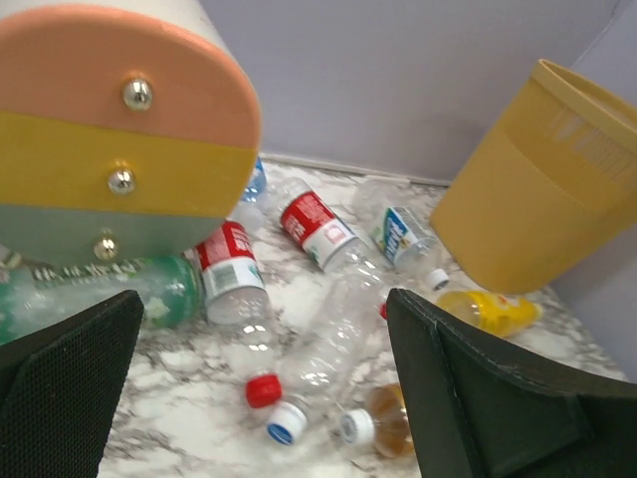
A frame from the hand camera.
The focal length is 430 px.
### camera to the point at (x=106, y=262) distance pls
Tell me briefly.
I'd estimate 374mm.

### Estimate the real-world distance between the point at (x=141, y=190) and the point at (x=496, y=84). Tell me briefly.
I'd say 717mm.

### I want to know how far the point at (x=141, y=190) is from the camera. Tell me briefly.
Roughly 347mm.

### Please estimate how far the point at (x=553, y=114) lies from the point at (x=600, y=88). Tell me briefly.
Estimated: 238mm.

